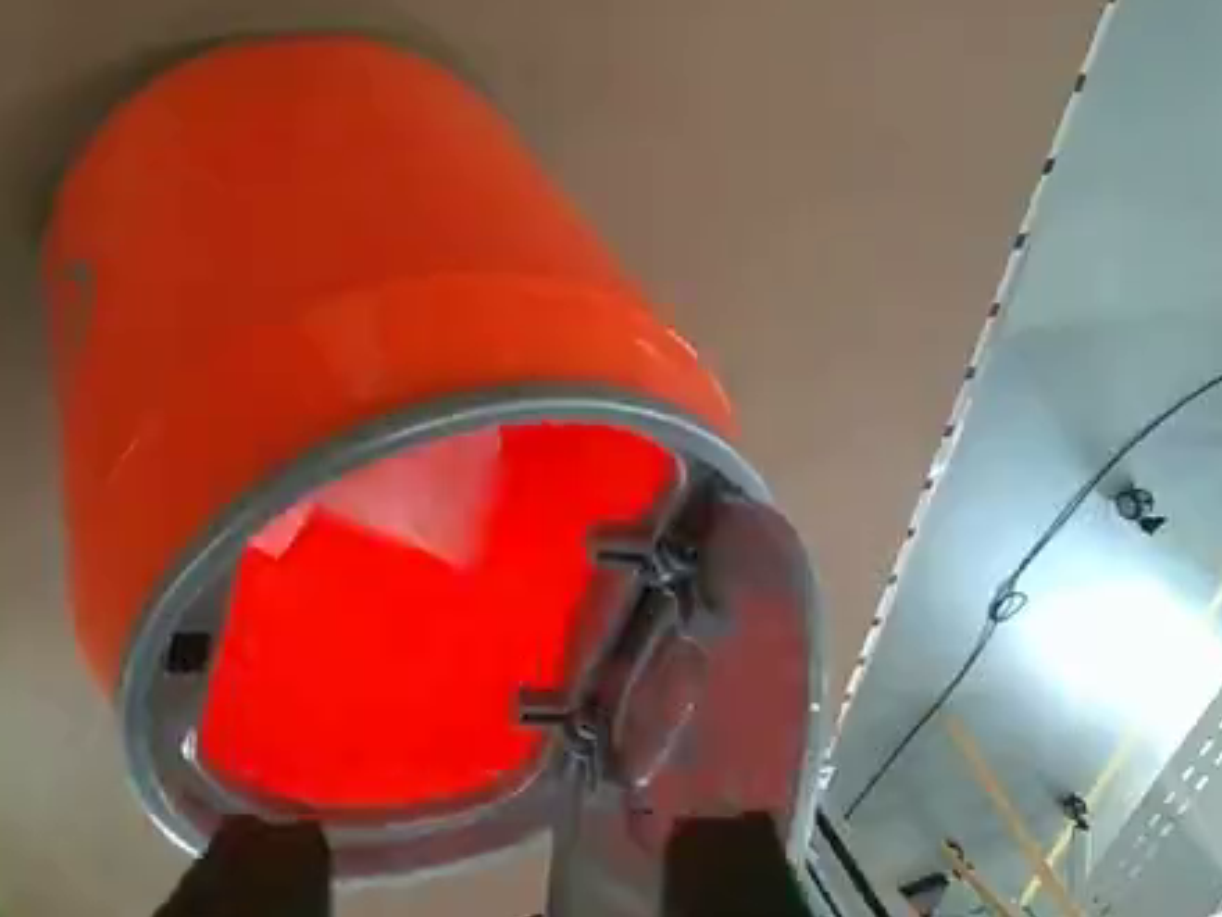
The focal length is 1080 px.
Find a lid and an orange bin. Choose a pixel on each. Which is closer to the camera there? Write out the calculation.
Lid: pixel (684, 718), depth ≈ 25.8 cm
Orange bin: pixel (362, 376), depth ≈ 21.2 cm
Compare the depths: 21.2 < 25.8
Answer: orange bin
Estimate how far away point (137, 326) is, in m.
0.25
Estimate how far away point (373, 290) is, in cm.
22.6
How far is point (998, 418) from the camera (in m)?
1.85
